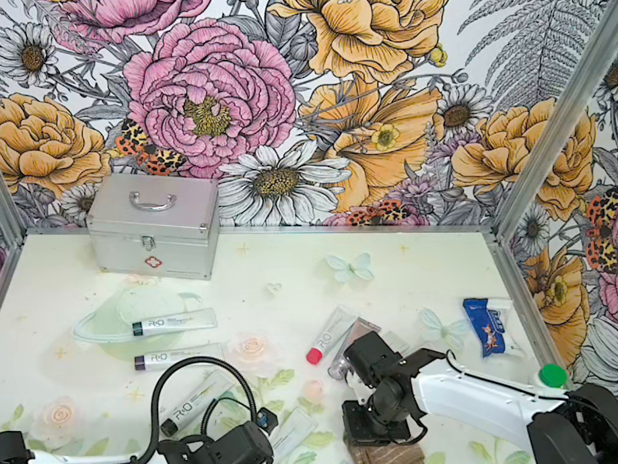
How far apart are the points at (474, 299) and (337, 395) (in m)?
0.371
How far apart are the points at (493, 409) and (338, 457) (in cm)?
39.8
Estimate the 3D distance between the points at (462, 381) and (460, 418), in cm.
4.6
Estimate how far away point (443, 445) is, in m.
0.896
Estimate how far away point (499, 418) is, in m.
0.541
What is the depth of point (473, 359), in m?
1.020
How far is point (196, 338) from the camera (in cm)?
104.8
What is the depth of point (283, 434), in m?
0.900
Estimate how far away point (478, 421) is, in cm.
57.4
